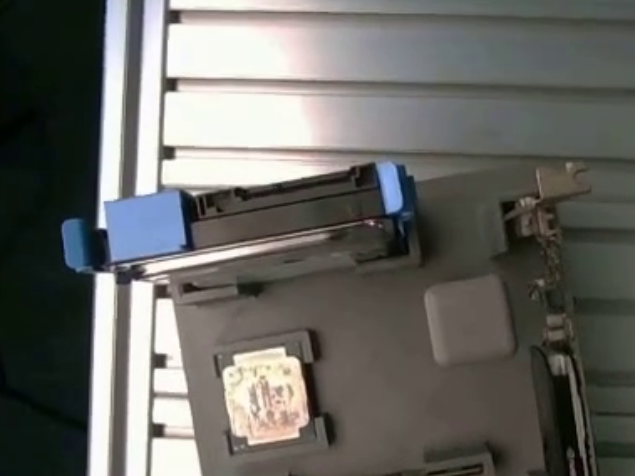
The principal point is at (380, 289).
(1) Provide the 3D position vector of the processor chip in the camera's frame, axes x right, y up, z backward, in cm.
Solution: (-6.1, -5.1, -35.2)
